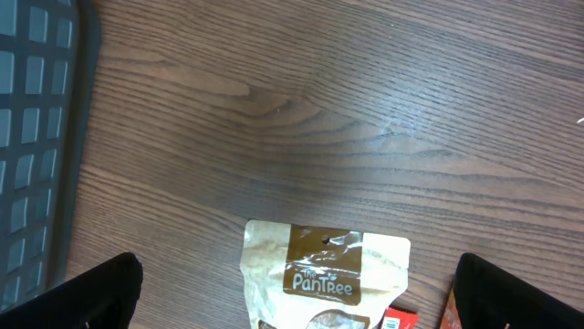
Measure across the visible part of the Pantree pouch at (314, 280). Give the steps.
Real size: about 15.4 cm
Edges: (242, 273), (404, 290)
Size in the image = sqrt((404 - 242)^2 + (290 - 273)^2) = 163 px
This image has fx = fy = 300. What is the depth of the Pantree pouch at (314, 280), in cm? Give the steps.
Depth = focal length * real size / size in the image = 300 * 15.4 / 163 = 28.3 cm
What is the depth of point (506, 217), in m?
0.266
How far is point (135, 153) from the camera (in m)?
0.291
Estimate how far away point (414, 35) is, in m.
0.247
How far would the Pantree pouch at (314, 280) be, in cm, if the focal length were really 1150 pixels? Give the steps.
Depth = focal length * real size / size in the image = 1150 * 15.4 / 163 = 108.7 cm
